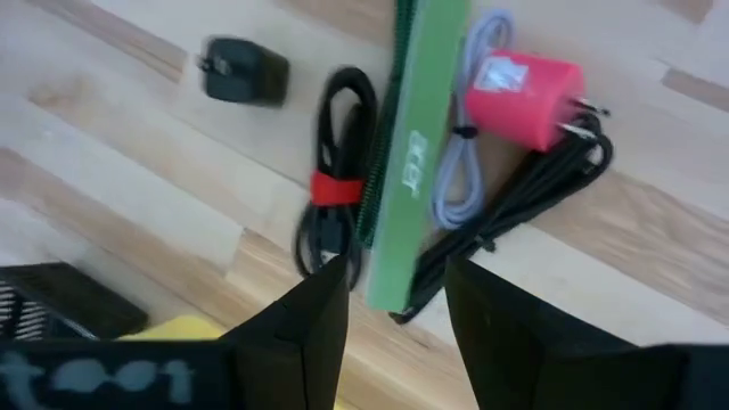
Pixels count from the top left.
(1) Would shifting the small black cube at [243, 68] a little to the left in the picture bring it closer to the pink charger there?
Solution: No
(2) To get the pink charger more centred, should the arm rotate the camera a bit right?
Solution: Yes
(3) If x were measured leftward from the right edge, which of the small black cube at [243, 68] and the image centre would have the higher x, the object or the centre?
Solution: The object
